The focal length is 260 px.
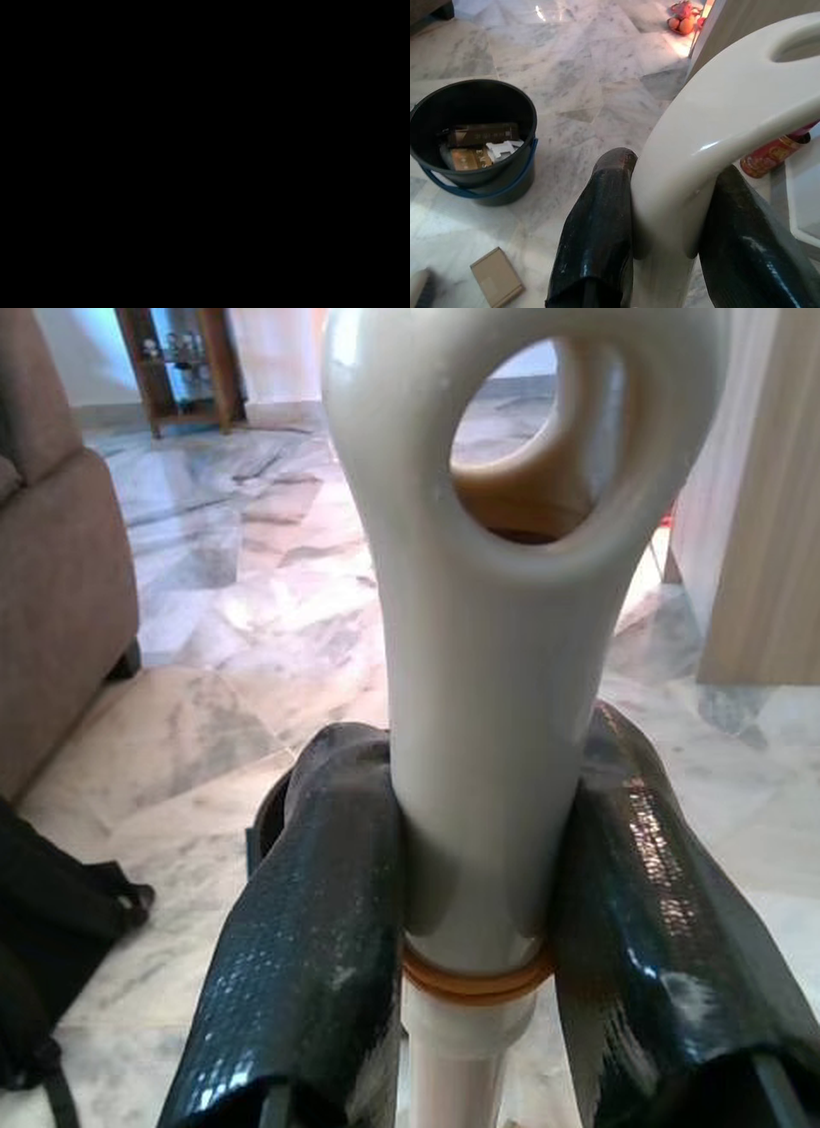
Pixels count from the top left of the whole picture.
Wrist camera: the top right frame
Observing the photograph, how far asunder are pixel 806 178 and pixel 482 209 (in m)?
1.06

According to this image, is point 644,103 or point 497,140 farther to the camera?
point 644,103

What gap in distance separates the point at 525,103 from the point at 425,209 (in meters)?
0.45

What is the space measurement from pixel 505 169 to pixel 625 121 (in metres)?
0.56

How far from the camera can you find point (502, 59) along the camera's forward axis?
3.856 ft

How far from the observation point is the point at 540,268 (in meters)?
0.73

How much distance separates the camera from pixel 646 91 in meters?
1.20

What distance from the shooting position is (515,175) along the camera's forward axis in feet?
2.17

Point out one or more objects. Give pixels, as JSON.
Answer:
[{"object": "dustpan handle", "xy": [711, 128]}]

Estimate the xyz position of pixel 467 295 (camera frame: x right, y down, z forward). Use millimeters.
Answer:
(-381, 379, 668)

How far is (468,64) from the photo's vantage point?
1.12 meters

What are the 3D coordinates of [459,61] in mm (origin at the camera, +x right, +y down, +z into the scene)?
(-680, -384, 1129)

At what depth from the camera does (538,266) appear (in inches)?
28.90

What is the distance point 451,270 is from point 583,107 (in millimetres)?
711

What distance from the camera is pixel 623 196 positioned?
0.203ft

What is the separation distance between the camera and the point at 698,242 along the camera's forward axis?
7.2 centimetres

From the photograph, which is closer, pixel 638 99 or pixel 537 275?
pixel 537 275

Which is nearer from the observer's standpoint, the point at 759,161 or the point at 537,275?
the point at 537,275
